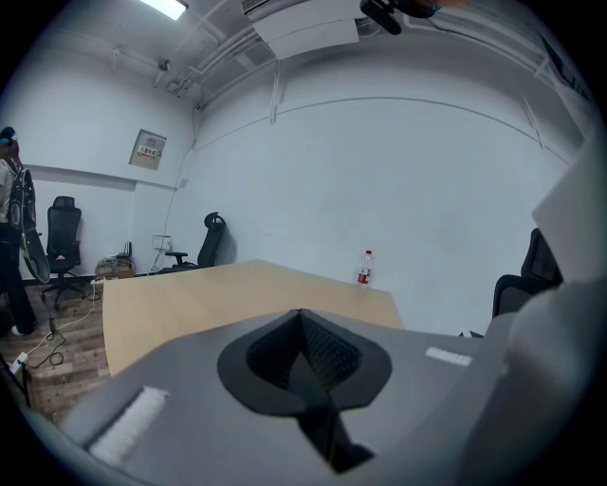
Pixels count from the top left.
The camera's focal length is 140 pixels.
[INFO] proximity winner the point at (192, 149) vs the point at (289, 274): The point at (289, 274).
[INFO] proximity winner the point at (305, 237) vs the point at (222, 182): The point at (305, 237).
[INFO] proximity winner the point at (279, 176) vs the point at (333, 281): The point at (333, 281).
[INFO] the point at (264, 197) depth (from camera): 119.7 cm.
